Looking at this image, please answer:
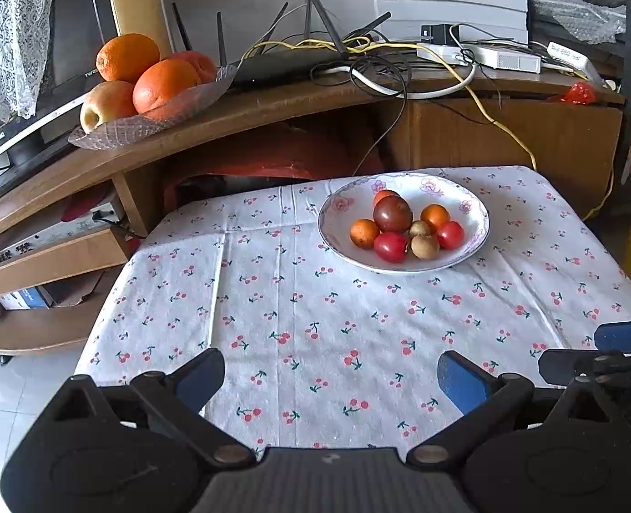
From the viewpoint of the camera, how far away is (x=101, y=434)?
0.055m

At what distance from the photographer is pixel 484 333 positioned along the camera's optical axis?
10.13 inches

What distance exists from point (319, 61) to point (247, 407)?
466 millimetres

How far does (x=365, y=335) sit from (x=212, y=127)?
286mm

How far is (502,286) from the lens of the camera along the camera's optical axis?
0.958 ft

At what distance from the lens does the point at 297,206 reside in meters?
0.440

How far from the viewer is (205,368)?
0.370 feet

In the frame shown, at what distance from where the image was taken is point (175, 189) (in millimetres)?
475

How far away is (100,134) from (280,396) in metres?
0.330

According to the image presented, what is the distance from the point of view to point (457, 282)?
30.7 cm

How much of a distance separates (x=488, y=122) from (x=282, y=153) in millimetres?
306

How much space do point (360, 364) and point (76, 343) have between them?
0.555m

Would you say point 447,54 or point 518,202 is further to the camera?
point 447,54

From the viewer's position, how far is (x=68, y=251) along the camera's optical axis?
38.9 cm

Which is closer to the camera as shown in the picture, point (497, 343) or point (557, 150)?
point (497, 343)

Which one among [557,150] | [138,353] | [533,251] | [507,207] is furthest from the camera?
[557,150]

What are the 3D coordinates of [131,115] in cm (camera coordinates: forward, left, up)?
(34.1, 22.3, 17.2)

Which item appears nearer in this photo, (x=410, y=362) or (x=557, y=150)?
(x=410, y=362)

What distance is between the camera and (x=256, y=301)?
1.072ft

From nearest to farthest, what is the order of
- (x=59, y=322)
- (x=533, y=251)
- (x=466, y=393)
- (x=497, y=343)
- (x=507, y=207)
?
(x=466, y=393) → (x=497, y=343) → (x=533, y=251) → (x=507, y=207) → (x=59, y=322)

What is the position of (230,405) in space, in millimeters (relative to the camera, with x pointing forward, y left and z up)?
(240, 67, -115)

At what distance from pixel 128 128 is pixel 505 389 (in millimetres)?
405

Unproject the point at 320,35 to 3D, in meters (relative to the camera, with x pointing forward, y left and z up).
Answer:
(0.651, -0.005, 0.502)
